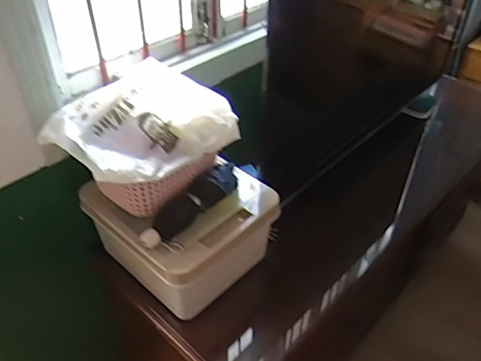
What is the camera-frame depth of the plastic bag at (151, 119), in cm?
81.6
